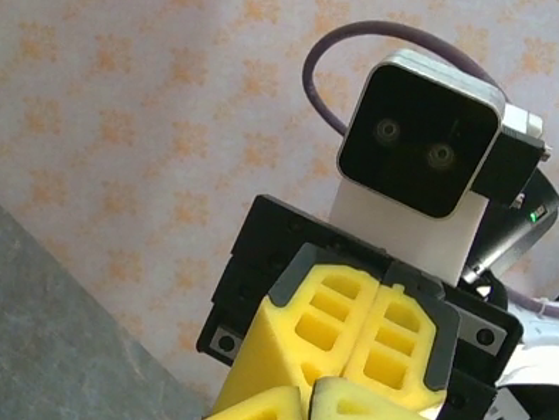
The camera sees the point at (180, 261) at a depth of 78 cm.
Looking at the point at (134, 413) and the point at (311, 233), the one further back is the point at (134, 413).
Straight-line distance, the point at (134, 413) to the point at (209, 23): 48 cm.
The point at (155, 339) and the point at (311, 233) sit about 67 cm from each other.
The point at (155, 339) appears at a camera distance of 81 cm.
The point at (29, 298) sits 62 cm from the camera.
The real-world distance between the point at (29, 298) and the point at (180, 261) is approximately 22 cm.
